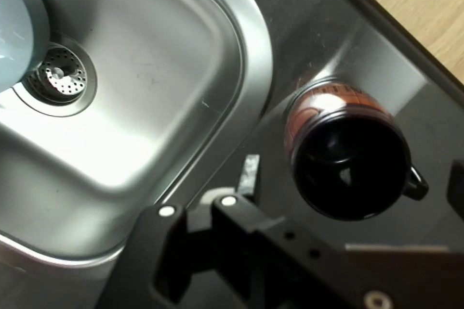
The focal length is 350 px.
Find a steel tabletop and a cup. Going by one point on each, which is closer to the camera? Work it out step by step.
Steel tabletop: pixel (443, 145), depth ≈ 36.9 cm
Cup: pixel (351, 154), depth ≈ 27.6 cm
Compare the depths: 27.6 < 36.9
Closer to the camera: cup
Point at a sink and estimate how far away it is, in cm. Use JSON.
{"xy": [153, 78], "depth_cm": 47.0}
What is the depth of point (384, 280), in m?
0.082
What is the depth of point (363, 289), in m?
0.071
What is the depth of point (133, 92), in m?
0.478
